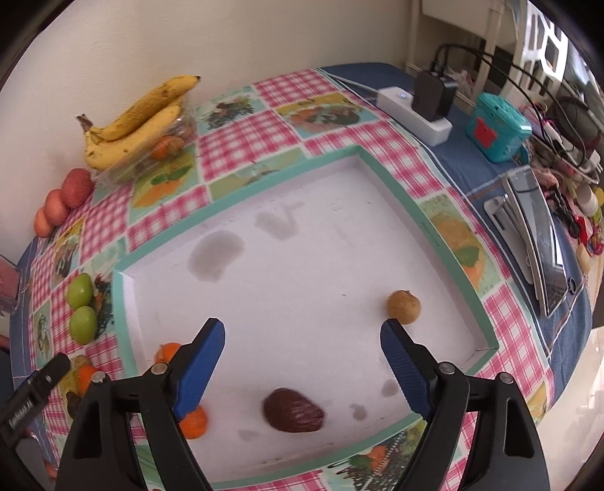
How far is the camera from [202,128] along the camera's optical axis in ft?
1.010

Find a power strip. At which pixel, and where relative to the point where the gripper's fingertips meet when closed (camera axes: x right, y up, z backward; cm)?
(413, 113), offset (14.9, 23.0, -10.7)

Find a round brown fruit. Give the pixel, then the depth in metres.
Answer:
[404, 306], 0.152 metres

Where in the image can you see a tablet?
(536, 234)

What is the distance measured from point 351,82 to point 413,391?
0.436m

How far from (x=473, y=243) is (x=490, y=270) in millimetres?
34

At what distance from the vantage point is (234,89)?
34.6 cm

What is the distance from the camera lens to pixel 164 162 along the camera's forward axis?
11.08 inches

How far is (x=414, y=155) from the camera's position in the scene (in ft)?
0.760

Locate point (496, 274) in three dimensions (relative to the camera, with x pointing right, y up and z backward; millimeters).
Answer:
(198, -15, -173)

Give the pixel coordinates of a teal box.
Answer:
[498,128]

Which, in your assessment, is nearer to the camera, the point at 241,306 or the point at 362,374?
the point at 362,374

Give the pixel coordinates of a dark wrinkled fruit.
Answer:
(293, 411)

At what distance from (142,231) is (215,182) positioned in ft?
0.363

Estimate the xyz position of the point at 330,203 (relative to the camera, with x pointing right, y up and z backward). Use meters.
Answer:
(0.028, 0.054, -0.217)

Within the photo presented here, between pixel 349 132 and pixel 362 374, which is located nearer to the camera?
pixel 362 374

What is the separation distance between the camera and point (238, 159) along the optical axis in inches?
9.82

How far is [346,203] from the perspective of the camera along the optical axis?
0.706 ft

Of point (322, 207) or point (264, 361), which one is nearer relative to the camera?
point (264, 361)

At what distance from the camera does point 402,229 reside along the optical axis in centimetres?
19.9

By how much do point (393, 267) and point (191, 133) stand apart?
0.331 meters

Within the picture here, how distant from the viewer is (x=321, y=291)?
186 millimetres

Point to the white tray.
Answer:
(400, 185)
